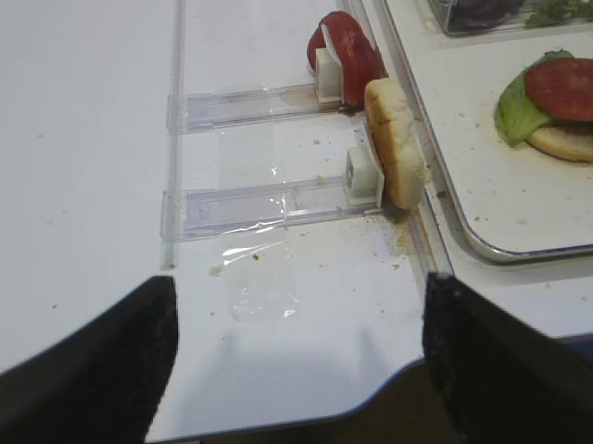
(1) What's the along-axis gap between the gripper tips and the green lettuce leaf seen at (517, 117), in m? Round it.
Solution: 0.24
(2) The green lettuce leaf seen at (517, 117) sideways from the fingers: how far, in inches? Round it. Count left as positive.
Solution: -7
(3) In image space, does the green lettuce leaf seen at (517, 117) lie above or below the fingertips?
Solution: above
